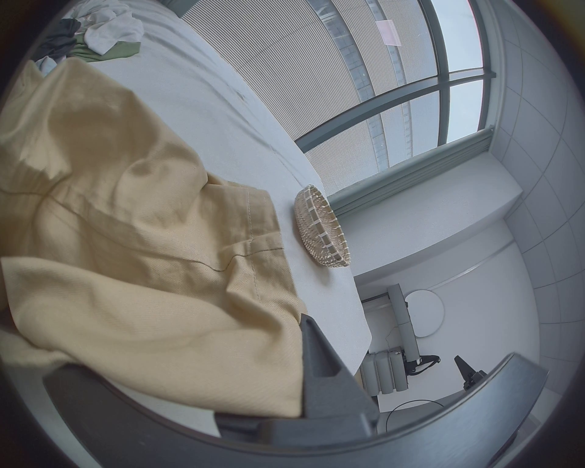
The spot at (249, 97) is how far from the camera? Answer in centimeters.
61.0 cm.
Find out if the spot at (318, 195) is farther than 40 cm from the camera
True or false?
True.
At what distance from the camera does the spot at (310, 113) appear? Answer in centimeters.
110.0 cm.
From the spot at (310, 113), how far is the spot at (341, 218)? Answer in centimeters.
125.0 cm.
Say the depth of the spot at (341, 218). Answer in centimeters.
193.9 cm.
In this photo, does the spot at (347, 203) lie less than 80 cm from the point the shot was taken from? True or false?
False.
